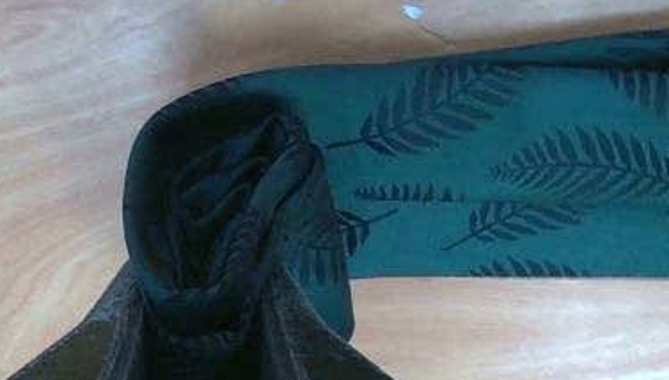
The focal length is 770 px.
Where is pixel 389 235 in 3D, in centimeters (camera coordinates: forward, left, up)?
(18.1, -1.2, -1.0)

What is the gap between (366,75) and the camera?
16.5 centimetres

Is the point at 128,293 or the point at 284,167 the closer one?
the point at 128,293

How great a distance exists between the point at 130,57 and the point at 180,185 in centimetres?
3.9

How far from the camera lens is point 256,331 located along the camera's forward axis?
0.408 ft

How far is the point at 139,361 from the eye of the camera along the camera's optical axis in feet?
0.34

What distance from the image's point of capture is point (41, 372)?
8.6cm

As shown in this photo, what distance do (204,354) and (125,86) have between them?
0.242 ft

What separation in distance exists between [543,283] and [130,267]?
11.3 centimetres

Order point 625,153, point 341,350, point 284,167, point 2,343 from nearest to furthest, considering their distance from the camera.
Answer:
point 341,350, point 284,167, point 625,153, point 2,343

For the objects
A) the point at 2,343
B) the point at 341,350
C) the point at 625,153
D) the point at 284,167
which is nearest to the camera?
the point at 341,350

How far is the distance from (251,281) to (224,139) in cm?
3.6

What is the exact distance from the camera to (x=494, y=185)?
17.7 cm

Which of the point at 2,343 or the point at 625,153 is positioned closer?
the point at 625,153

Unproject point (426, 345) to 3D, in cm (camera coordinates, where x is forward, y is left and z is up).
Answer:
(21.1, -2.4, -4.1)

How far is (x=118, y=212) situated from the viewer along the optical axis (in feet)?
0.61

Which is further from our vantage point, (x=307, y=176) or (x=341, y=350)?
(x=307, y=176)

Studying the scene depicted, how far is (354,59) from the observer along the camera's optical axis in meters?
0.17

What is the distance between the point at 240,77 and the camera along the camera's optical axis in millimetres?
157

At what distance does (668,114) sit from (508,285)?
0.06 m

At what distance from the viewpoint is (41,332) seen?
0.20m

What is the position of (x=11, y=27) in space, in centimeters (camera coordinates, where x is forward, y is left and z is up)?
(16.0, 7.1, 3.6)

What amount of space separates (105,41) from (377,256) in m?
0.08
